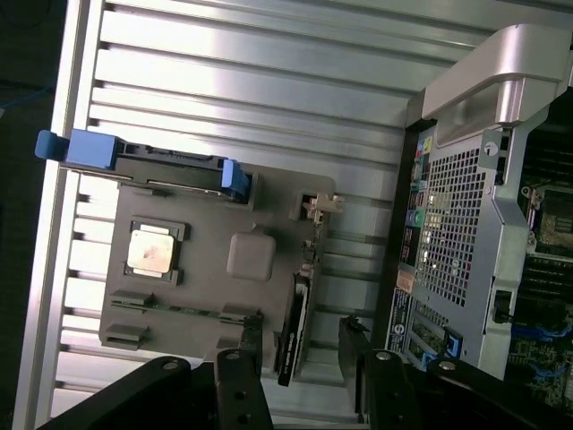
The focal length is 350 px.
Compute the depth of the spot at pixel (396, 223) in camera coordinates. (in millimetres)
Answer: 359 millimetres
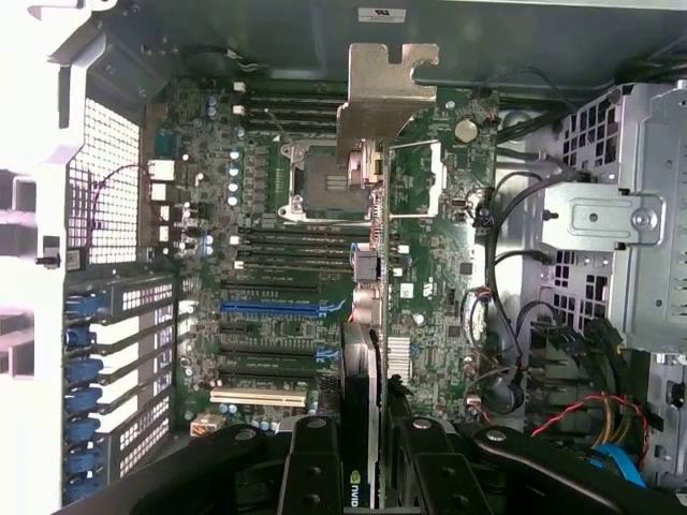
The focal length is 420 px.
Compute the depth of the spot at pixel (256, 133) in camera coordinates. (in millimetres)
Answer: 380 millimetres
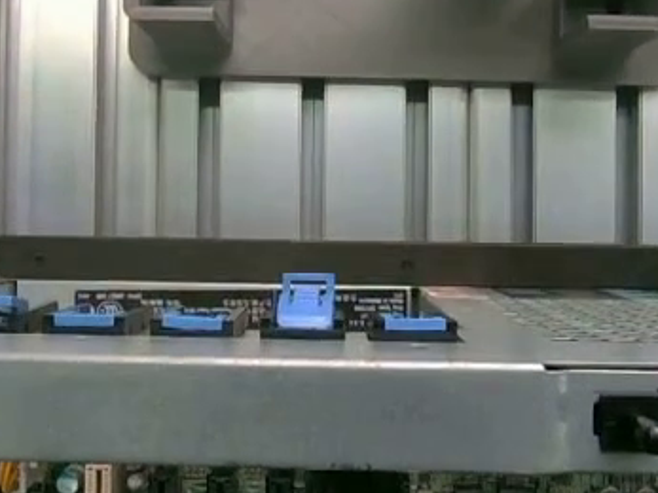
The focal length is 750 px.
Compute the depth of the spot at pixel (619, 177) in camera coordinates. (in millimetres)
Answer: 283 millimetres
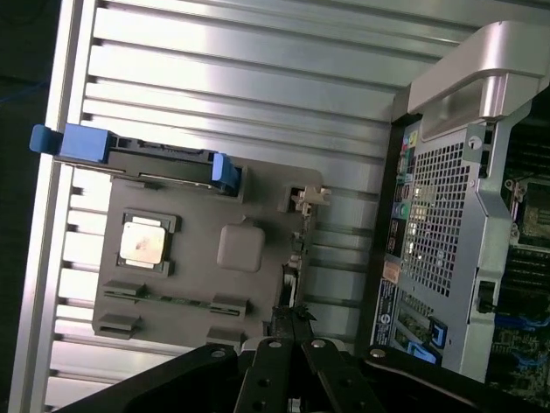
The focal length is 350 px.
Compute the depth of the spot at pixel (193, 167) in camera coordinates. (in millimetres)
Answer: 214 millimetres
